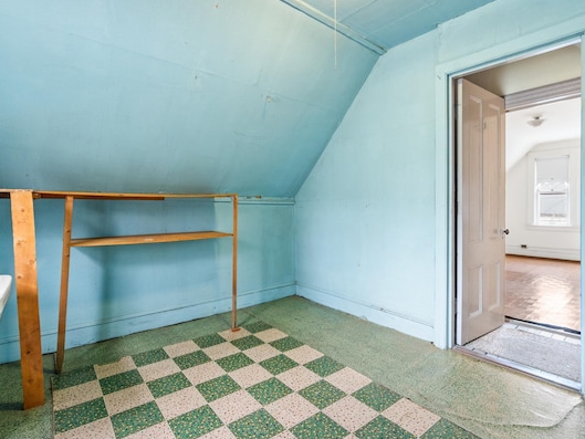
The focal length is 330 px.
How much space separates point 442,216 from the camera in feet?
8.08

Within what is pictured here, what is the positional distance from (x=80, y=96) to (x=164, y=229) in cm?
132

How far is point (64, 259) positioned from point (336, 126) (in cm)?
259

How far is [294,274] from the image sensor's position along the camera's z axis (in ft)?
13.5

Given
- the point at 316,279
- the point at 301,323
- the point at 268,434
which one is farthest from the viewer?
the point at 316,279

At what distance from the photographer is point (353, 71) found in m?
2.94

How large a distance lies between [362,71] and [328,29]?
62cm

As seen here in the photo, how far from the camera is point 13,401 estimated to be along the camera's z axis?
2.00 m

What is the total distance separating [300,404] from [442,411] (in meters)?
0.78

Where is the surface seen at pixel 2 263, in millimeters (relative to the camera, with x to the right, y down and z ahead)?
(-2062, 314, 2453)

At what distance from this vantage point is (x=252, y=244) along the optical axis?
3.69 meters

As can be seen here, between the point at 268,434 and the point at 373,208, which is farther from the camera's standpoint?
the point at 373,208

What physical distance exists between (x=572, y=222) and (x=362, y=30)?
678 cm

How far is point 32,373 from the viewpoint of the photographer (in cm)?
193

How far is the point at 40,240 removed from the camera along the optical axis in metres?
2.57

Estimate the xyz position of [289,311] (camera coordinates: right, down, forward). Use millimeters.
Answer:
(-28, 976, 3510)

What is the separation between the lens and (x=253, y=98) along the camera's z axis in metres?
2.71

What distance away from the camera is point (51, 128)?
2.24 meters

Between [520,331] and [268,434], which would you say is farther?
[520,331]

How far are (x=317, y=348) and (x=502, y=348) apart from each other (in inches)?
57.9

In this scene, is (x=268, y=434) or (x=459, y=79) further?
(x=459, y=79)

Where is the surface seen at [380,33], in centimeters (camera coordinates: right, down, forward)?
(72, -150, 259)

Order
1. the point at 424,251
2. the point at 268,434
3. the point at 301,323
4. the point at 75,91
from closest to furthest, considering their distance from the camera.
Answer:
the point at 268,434 → the point at 75,91 → the point at 424,251 → the point at 301,323
